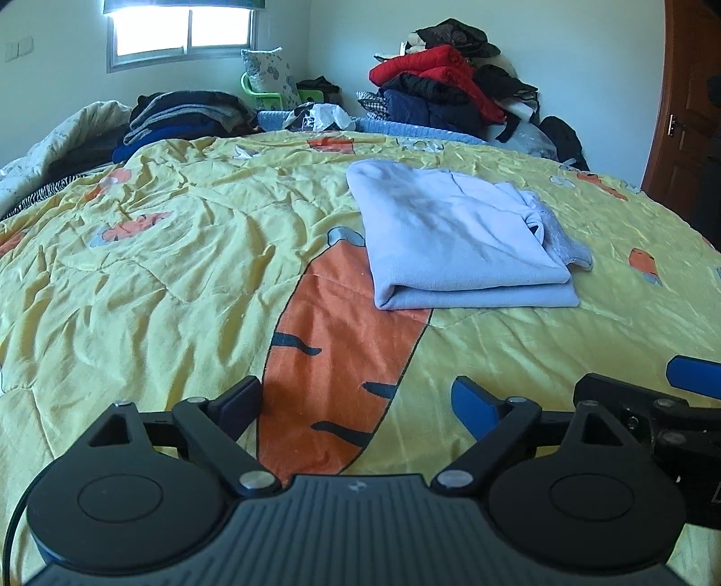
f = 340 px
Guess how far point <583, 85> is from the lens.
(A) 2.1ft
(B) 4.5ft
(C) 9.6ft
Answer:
(B) 4.5ft
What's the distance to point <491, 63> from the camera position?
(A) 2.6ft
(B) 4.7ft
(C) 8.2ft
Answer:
(B) 4.7ft
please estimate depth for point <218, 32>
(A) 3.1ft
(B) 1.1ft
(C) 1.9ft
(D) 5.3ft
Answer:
(D) 5.3ft
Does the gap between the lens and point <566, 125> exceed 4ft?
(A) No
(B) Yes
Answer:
(B) Yes
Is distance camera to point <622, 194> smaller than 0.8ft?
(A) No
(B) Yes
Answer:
(A) No
